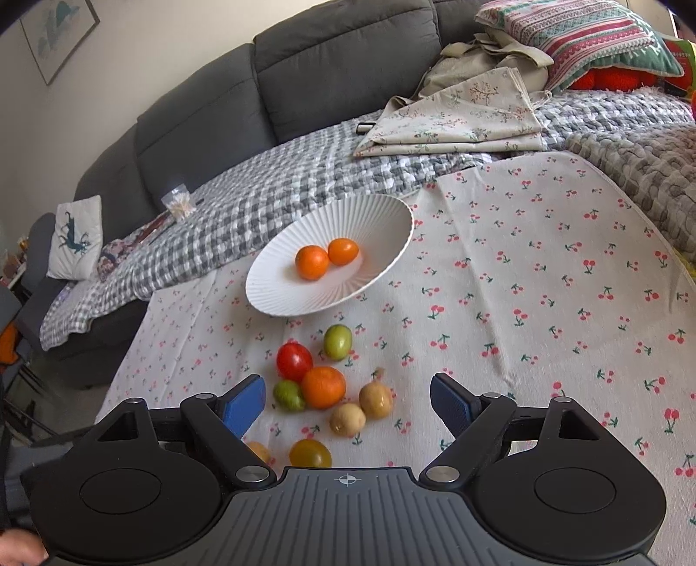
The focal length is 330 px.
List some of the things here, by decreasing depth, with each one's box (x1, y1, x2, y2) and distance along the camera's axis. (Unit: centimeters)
1. dark gray sofa: [16, 0, 482, 387]; 74.5 cm
2. clear plastic bag: [161, 184, 196, 222]; 70.0 cm
3. folded floral cloth: [354, 67, 544, 157]; 44.5 cm
4. white fluted bowl: [246, 195, 413, 317]; 38.6 cm
5. orange fruit: [328, 238, 359, 266]; 38.3 cm
6. orange fruit: [295, 245, 329, 280]; 37.3 cm
7. green fruit: [323, 324, 352, 361]; 29.1 cm
8. red tomato: [276, 343, 313, 383]; 28.7 cm
9. green fruit: [273, 380, 305, 411]; 26.6 cm
10. orange fruit: [301, 366, 346, 409]; 25.3 cm
11. beige round fruit: [246, 441, 271, 464]; 24.3 cm
12. beige round fruit: [359, 381, 393, 419]; 22.8 cm
13. beige round fruit: [329, 403, 366, 438]; 22.6 cm

